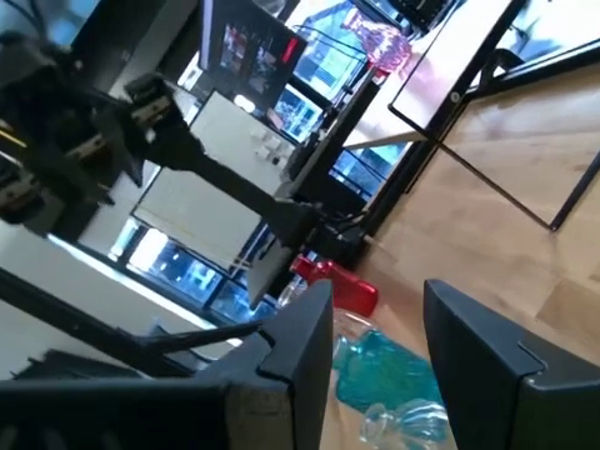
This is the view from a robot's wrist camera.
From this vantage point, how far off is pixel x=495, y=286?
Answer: 358 millimeters, roughly.
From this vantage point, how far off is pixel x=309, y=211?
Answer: 752 millimeters, roughly.
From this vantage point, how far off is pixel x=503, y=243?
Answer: 385 millimeters, roughly.
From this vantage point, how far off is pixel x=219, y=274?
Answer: 3685 millimeters, roughly.
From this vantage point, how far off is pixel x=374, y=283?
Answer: 622 millimeters, roughly.
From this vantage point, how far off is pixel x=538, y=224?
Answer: 353 millimeters, roughly.
